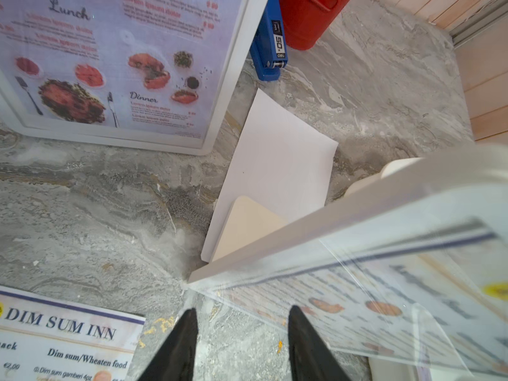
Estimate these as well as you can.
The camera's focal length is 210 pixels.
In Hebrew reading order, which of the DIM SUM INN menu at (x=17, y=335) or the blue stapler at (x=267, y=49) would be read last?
the DIM SUM INN menu
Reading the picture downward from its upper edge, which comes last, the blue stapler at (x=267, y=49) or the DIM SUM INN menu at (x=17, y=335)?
the DIM SUM INN menu
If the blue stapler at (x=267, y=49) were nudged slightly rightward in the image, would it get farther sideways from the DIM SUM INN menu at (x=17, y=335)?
yes
